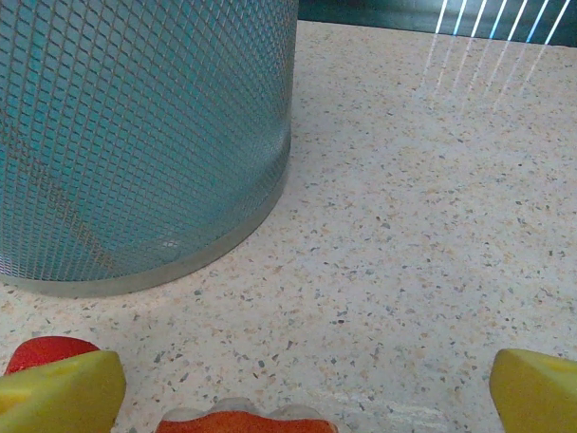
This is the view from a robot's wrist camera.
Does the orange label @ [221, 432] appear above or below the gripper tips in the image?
below

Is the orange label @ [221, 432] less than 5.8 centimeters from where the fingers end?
yes

